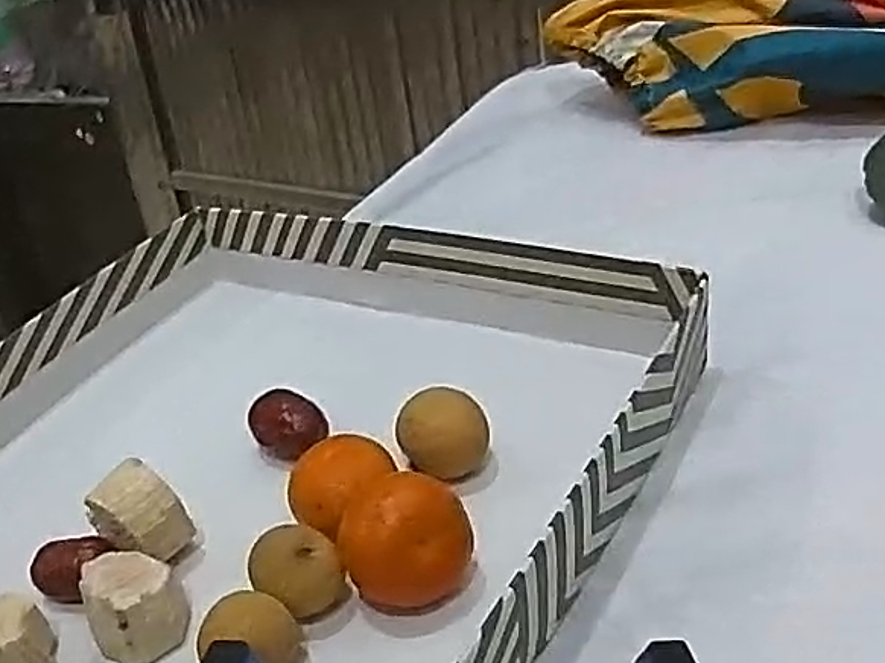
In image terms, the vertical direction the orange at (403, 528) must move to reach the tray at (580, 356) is up.
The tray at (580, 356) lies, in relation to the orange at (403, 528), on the right side of it in the image.
